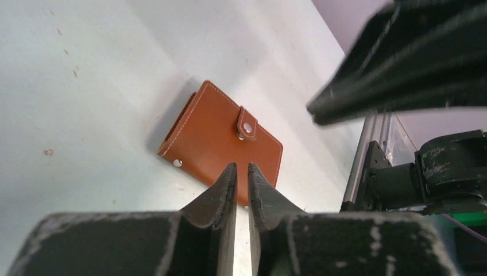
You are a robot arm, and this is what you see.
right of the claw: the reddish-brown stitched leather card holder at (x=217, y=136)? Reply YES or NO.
NO
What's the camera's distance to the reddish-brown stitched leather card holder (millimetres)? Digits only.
203
